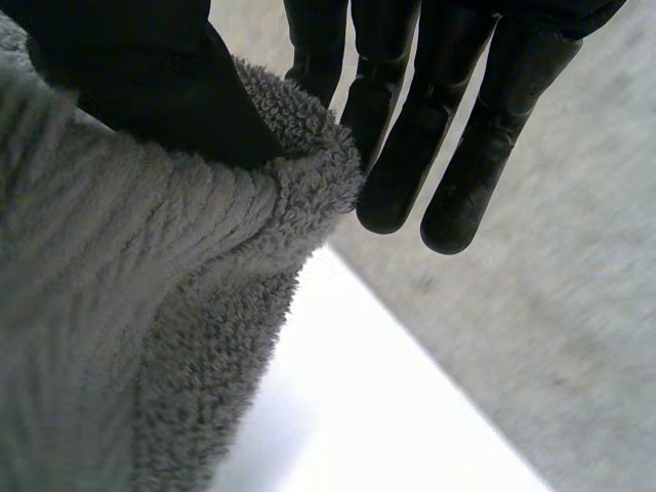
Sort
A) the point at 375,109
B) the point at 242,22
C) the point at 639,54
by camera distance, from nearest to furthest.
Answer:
the point at 375,109 → the point at 639,54 → the point at 242,22

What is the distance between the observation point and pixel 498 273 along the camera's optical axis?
0.528m

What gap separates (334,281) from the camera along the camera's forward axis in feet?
1.888

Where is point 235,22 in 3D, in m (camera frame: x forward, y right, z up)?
(0.714, -0.159, 0.393)

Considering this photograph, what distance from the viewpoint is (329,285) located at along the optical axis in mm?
561

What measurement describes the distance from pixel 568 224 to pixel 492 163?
441 millimetres

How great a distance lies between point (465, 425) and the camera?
0.508 metres

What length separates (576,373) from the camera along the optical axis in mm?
492

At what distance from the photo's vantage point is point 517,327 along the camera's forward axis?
0.522 metres

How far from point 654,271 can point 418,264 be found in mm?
270

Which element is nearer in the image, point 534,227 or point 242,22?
point 534,227

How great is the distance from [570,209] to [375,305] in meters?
0.280

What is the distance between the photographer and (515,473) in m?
0.499

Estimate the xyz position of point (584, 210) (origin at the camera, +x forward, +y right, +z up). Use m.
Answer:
(0.477, 0.310, 0.038)

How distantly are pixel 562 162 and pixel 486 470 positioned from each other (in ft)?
1.247

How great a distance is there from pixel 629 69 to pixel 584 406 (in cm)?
39.8

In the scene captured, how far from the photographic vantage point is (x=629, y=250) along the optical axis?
0.459 meters

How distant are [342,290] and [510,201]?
0.824ft

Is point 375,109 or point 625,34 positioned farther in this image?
point 625,34

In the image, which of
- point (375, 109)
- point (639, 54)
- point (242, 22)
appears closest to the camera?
point (375, 109)

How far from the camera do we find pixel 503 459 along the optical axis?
0.504 m

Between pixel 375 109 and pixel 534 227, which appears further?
pixel 534 227

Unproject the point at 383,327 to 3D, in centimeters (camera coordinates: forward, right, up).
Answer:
(56.0, 8.2, -11.7)
